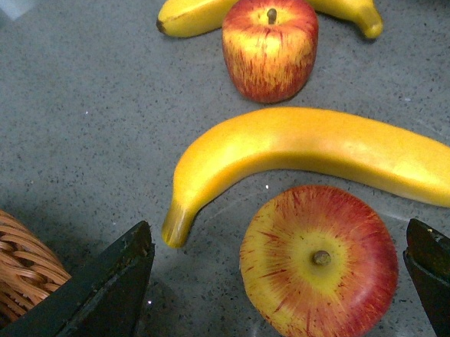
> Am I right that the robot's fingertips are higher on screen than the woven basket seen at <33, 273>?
Yes
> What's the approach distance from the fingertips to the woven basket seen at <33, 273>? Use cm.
1.5 centimetres
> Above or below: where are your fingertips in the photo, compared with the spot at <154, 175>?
Below
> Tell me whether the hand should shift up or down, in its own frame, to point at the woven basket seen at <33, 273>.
Down
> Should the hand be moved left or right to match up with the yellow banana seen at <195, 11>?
Left
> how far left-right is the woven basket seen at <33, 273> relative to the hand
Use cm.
Left 10.4 centimetres
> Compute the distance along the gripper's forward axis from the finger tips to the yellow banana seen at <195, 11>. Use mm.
217 millimetres
